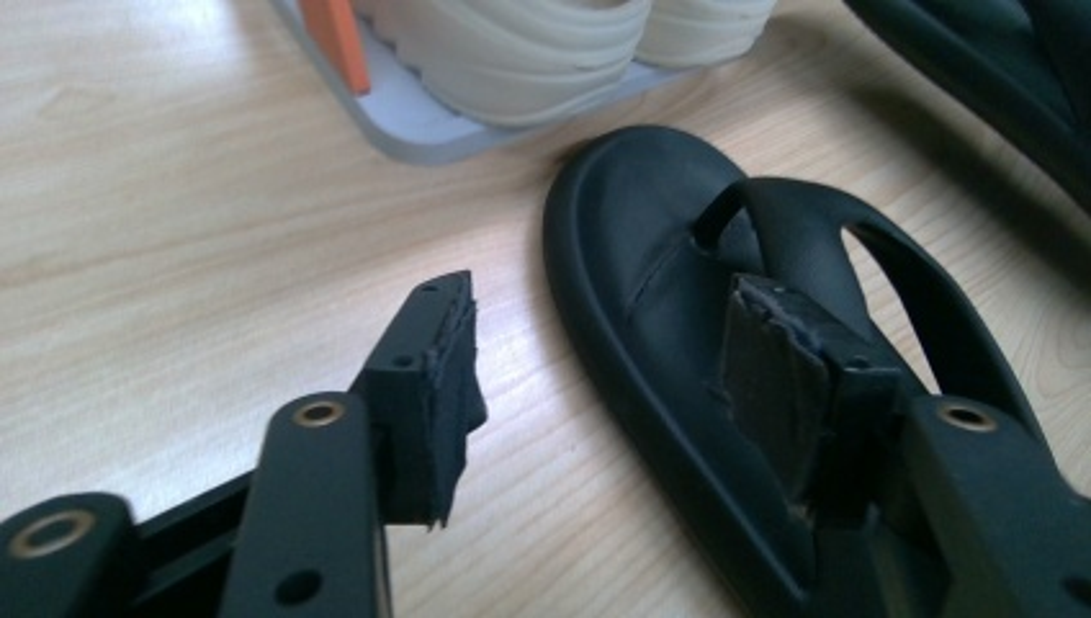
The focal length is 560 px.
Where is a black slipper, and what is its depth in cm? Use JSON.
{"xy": [675, 233], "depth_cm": 21.3}
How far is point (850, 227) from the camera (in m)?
0.183
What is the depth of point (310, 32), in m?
0.210
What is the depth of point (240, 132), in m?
0.195
